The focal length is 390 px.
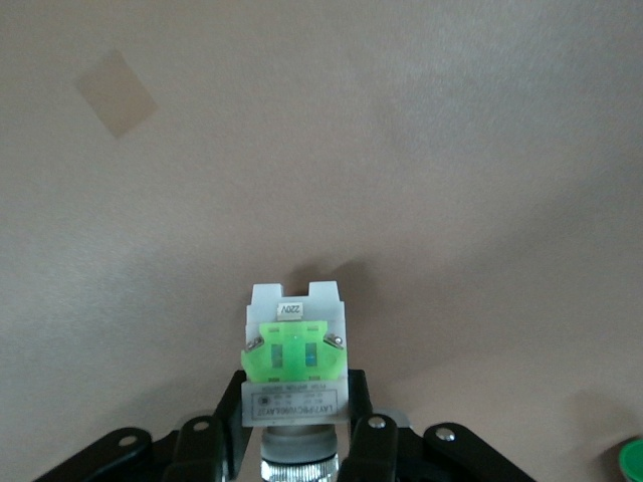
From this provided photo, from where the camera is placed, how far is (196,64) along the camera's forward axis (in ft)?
0.53

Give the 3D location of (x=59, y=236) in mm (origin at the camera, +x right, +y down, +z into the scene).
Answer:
(-117, -4, 170)

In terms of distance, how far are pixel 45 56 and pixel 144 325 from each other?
12.1 centimetres

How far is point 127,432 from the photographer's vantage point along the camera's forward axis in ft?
0.36

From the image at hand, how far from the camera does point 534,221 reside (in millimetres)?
166

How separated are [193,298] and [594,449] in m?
0.20

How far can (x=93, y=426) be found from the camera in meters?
0.18

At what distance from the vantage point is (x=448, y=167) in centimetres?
16.4

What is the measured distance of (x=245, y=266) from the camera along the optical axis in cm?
17.0

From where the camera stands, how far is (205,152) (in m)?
0.16

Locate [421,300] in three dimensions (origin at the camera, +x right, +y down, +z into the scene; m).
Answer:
(0.043, 0.024, 0.171)

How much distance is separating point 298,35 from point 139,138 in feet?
0.26

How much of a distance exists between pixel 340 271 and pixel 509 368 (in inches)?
3.49

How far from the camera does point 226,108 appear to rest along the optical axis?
0.16 meters
